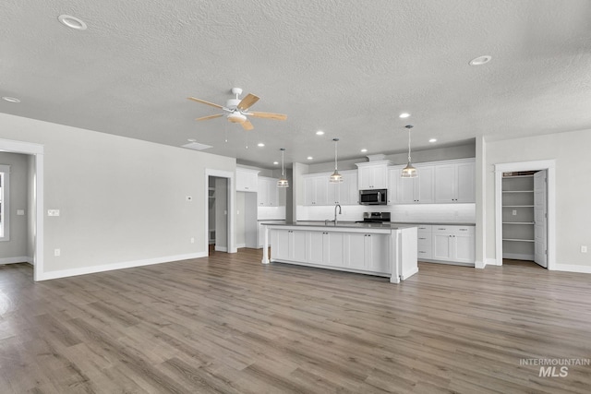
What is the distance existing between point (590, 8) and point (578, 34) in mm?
393

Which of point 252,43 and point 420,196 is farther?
point 420,196

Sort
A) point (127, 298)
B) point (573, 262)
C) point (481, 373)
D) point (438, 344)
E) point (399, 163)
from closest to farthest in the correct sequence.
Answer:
point (481, 373)
point (438, 344)
point (127, 298)
point (573, 262)
point (399, 163)

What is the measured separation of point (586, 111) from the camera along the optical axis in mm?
4574

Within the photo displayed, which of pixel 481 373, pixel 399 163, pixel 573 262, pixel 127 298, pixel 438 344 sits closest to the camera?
pixel 481 373

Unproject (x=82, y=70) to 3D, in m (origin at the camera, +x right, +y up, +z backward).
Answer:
(-2.31, 1.37, -3.19)

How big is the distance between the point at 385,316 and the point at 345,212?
5659 mm

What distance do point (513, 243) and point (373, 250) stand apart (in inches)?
177

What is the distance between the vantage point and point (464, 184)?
672 centimetres

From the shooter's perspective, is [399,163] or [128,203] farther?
[399,163]

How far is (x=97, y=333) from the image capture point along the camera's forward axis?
2869mm

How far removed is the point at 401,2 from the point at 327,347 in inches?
110

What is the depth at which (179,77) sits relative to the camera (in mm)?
3330

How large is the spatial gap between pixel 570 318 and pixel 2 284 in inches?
311

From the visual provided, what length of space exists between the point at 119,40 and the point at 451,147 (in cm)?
690

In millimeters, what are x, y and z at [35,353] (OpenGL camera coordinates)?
(-2187, -1321, -2475)

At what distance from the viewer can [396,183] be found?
7641mm

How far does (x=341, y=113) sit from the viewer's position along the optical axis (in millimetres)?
4598

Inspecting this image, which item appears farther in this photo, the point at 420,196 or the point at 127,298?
the point at 420,196

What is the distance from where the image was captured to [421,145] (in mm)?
6883

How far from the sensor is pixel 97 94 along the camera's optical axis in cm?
387

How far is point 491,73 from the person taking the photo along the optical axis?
10.7ft

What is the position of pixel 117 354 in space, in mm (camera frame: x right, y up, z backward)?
(-1481, -1316, -2451)
